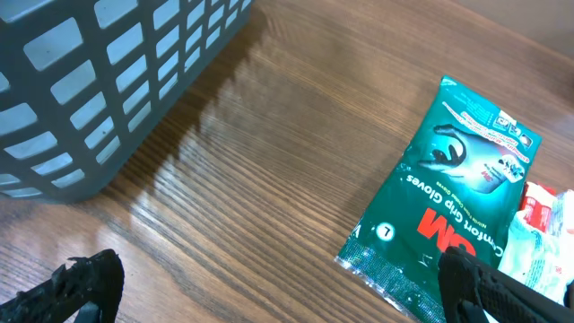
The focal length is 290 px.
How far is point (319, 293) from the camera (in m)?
0.228
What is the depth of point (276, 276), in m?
0.227
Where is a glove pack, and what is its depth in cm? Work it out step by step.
Pixel: (448, 202)
Edges: (390, 173), (506, 242)
Size in pixels = √((506 − 390)² + (242 − 173)²) = 135 px
Physical size ≈ 12.5 cm
Distance from the camera = focal length × physical size / size in pixels = 290 × 12.5 / 135 = 26.9 cm
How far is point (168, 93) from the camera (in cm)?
24.9
